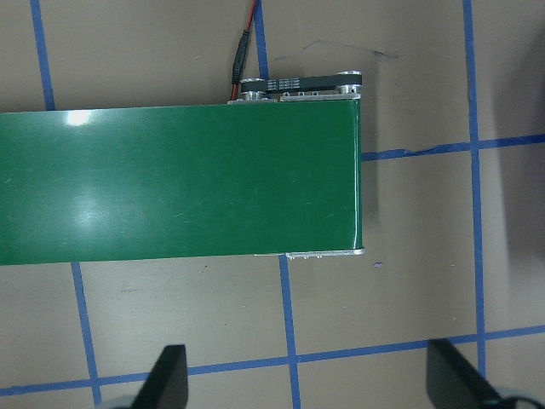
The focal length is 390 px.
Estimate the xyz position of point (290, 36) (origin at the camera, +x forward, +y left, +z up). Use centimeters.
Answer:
(44.3, -1.5, 18.7)

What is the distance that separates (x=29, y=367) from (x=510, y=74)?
675 millimetres

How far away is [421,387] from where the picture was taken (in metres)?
0.50

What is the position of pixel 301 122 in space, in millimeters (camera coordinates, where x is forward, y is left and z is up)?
(384, -24, 78)

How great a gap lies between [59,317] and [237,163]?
0.974ft

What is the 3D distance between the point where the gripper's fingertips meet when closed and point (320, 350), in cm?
35.6

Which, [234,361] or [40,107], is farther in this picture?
[234,361]

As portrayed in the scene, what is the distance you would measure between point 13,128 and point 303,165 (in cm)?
27.9

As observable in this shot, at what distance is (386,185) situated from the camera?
468 millimetres

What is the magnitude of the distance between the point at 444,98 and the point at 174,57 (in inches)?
12.33

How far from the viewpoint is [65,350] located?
1.563 ft

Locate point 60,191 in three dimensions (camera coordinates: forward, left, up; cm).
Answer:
(38.1, 21.1, 1.0)

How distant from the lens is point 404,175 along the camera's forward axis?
1.535ft

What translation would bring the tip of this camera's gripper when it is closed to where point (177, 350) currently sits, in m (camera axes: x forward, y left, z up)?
(-0.023, 0.046, 0.008)

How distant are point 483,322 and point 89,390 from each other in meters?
0.50

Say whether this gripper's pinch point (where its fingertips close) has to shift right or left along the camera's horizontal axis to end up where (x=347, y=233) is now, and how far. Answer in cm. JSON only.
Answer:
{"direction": "right", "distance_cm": 5.9}

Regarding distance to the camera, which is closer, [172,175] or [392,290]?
[172,175]

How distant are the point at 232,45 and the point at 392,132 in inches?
8.25

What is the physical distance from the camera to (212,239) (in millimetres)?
391

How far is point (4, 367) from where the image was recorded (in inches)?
18.72

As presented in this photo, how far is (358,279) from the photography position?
48.1 centimetres

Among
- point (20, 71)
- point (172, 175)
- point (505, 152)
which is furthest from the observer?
point (505, 152)

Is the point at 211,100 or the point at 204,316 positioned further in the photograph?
the point at 204,316

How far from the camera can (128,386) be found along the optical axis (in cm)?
48.5

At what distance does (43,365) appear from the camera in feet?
1.57

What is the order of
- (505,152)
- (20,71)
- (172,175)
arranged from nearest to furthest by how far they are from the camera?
(172,175)
(20,71)
(505,152)

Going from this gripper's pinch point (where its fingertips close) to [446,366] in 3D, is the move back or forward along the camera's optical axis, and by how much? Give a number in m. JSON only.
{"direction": "back", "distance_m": 0.032}
